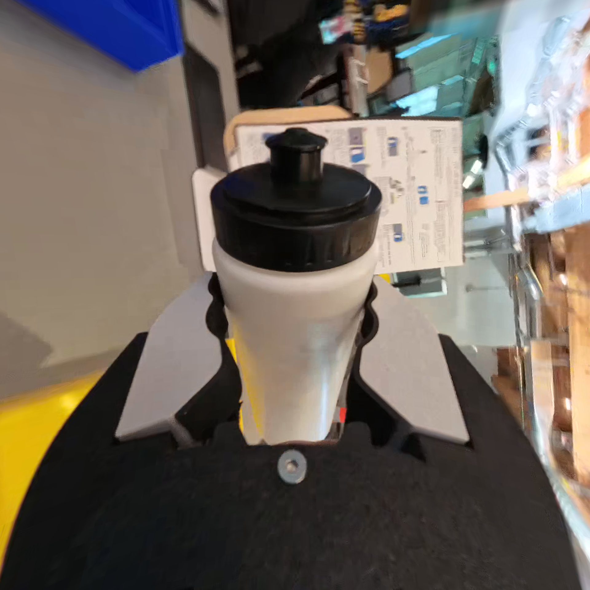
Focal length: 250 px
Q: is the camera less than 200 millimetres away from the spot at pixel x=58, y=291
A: No.
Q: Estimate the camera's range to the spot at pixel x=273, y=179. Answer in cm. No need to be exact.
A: 9
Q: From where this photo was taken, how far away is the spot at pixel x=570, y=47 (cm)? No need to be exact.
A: 318
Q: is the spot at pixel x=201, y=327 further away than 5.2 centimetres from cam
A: Yes.
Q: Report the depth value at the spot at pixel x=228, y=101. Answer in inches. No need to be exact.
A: 25
